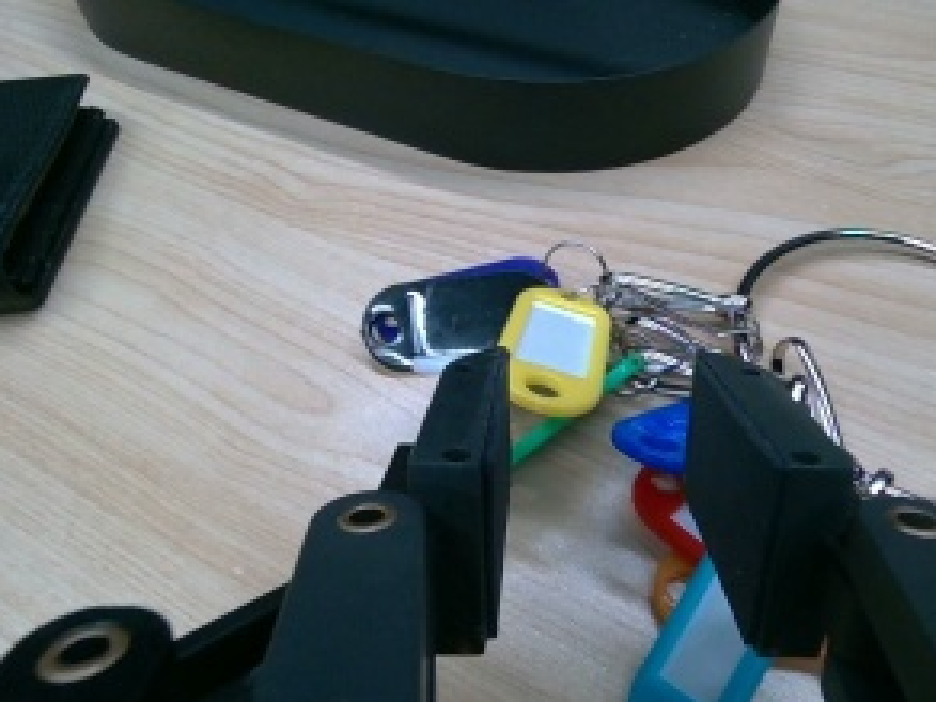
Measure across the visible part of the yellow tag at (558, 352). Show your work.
Actual span ~ 2.0 cm
Edges: (507, 347), (605, 358)
Span in the image = sqrt((605 - 507)**2 + (358 - 347)**2) = 99 px
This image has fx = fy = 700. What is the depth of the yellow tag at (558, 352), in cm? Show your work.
Distance from the camera = focal length * actual span / span in the image = 700 * 2.0 / 99 = 14.1 cm
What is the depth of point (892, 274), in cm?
18.5
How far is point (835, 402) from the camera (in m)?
0.160
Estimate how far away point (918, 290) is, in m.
0.181
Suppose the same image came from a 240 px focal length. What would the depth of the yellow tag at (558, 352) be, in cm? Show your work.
Distance from the camera = focal length * actual span / span in the image = 240 * 2.0 / 99 = 4.8 cm
